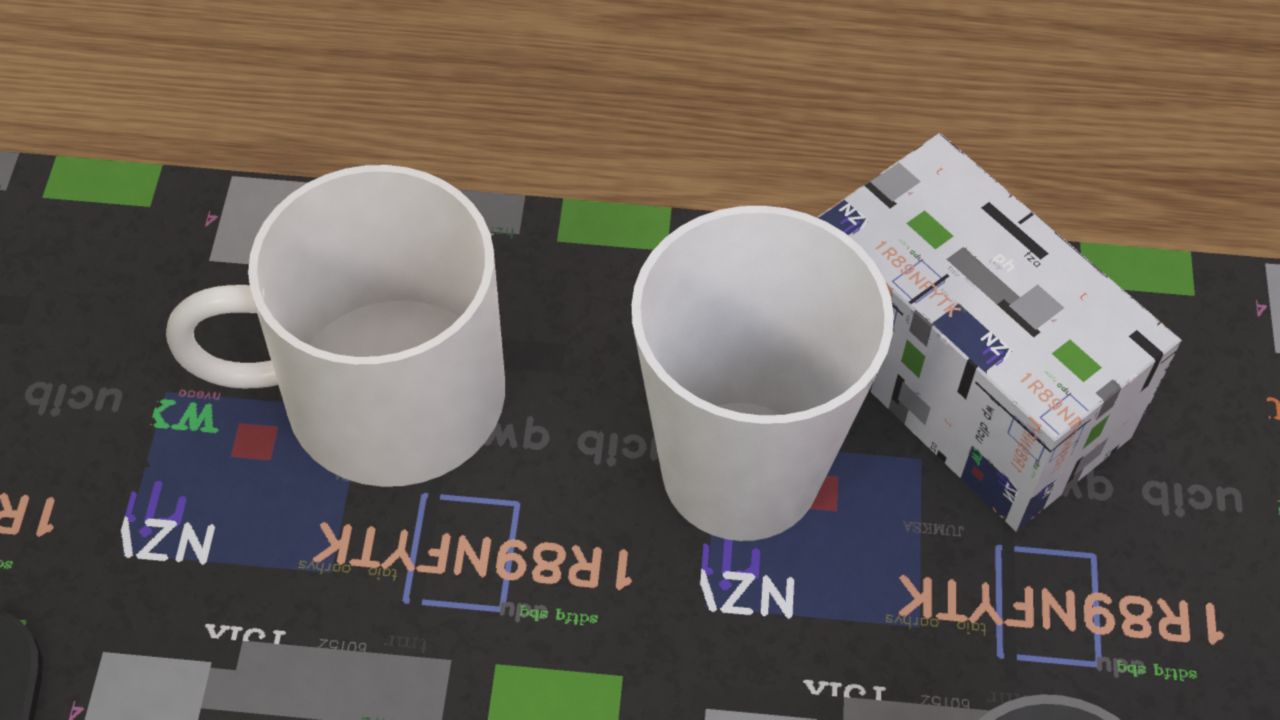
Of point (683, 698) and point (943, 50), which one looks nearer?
point (683, 698)

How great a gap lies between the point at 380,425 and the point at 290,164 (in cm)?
129.2

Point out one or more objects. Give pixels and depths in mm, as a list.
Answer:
- cup [756, 351]: 694 mm

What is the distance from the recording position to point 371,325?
0.736m

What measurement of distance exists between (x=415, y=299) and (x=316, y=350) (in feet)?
0.387

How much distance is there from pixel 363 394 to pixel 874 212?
0.206 meters

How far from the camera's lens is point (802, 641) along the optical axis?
66.9 cm

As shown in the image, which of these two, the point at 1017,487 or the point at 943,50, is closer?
the point at 1017,487

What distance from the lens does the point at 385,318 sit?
0.738 m

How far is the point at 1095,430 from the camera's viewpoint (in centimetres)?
66.6

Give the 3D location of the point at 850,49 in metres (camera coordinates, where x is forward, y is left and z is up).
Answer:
(2.002, -0.235, 0.347)

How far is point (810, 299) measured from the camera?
0.660 metres

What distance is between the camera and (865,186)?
27.28 inches

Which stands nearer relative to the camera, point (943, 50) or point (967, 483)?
point (967, 483)

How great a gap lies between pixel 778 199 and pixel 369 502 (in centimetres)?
123.7

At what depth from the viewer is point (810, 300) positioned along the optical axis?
661 millimetres

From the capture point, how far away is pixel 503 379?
0.713m

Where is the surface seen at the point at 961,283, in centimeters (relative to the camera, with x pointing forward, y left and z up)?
(66.9, -12.0, 2.9)
